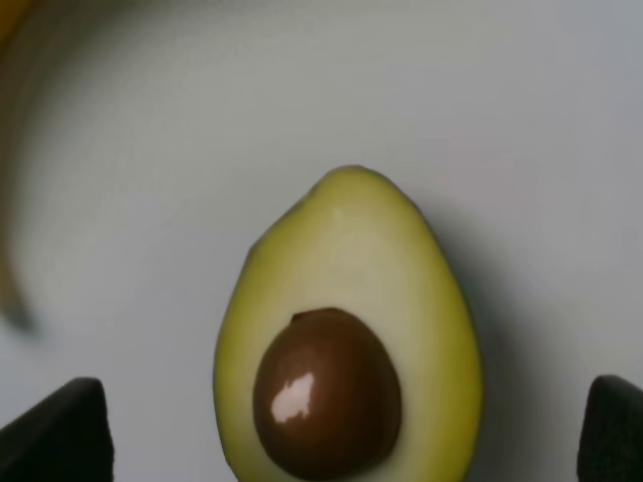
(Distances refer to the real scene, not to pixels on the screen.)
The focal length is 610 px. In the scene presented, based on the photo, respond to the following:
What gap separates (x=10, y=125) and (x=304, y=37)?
0.088 meters

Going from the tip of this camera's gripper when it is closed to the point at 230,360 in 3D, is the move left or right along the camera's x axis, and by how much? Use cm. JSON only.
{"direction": "left", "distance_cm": 2.6}

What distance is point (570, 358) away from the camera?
0.182m

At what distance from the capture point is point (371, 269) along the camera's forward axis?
14.6cm

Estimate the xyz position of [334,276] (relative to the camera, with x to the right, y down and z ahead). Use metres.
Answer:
(0.003, 0.009, 0.149)

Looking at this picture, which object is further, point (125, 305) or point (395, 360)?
point (125, 305)

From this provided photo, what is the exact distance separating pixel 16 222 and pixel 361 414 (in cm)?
12.1

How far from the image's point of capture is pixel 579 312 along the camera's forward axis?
178mm

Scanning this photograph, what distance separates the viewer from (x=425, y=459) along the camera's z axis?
148mm

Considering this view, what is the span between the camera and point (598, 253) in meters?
0.172

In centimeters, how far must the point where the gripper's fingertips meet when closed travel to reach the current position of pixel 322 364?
1.7

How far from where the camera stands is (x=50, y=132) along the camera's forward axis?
0.176 m

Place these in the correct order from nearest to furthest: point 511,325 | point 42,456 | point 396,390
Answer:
point 42,456 < point 396,390 < point 511,325

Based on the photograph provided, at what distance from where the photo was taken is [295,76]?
6.60 inches

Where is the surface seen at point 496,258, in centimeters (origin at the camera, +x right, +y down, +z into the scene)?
(5.0, 0.5, 17.7)

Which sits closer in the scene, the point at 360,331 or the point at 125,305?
the point at 360,331

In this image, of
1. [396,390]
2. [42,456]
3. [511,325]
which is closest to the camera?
[42,456]

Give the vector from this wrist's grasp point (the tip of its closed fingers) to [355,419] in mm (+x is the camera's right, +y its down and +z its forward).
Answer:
(4, 9, 16)

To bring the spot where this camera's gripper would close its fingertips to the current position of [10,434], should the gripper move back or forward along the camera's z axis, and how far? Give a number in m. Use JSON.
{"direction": "back", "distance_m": 0.026}

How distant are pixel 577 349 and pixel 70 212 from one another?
0.506 feet

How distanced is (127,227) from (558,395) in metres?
0.138

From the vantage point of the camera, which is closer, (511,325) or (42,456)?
(42,456)

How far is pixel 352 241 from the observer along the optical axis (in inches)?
5.83

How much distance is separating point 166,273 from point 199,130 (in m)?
0.044

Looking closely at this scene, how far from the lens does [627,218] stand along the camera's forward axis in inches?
6.63

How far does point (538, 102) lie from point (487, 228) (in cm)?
3.6

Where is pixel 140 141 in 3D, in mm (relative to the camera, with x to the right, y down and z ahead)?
(-52, -29, 175)
